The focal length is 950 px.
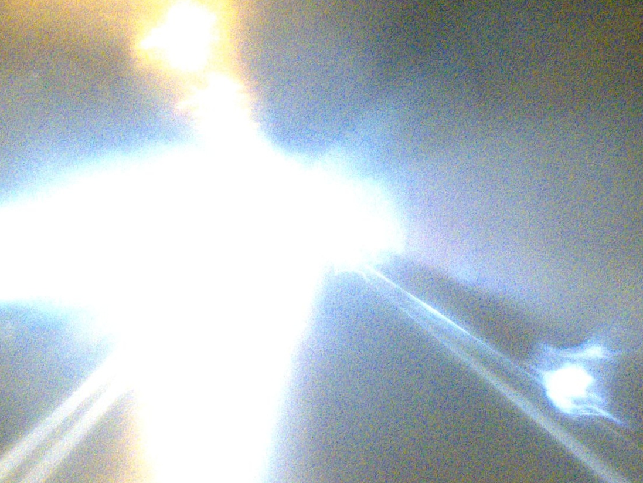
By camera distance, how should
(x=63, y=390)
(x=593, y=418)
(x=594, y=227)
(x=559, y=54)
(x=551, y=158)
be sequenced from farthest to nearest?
(x=551, y=158) → (x=559, y=54) → (x=594, y=227) → (x=63, y=390) → (x=593, y=418)

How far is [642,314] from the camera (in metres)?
9.28

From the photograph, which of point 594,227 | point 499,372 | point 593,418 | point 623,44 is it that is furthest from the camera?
point 594,227

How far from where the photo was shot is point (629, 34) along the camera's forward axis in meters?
9.74

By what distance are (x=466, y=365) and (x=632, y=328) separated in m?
1.72

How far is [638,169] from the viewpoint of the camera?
9735mm

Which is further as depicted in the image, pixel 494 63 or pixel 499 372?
pixel 494 63

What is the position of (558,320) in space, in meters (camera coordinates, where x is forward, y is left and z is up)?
(11.65, -2.90, -0.91)

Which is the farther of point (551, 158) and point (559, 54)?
point (551, 158)

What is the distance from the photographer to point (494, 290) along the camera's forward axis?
15.5 metres

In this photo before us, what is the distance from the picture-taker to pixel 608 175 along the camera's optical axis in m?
10.7

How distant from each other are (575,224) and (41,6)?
984cm

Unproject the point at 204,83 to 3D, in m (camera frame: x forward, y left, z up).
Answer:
(25.85, 3.21, 4.13)

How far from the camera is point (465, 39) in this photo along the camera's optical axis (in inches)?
658

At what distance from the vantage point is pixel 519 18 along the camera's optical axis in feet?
43.4

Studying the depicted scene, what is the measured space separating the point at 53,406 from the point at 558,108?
7.88 m

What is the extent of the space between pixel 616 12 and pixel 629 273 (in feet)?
8.56

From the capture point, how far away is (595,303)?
10.6 meters

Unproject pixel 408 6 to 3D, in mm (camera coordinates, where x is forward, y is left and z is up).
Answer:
(17102, -1590, 4079)

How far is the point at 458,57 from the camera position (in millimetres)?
17270

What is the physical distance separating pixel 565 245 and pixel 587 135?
4.55ft

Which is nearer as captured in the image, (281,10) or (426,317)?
(426,317)

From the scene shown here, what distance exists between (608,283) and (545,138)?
2.80 meters
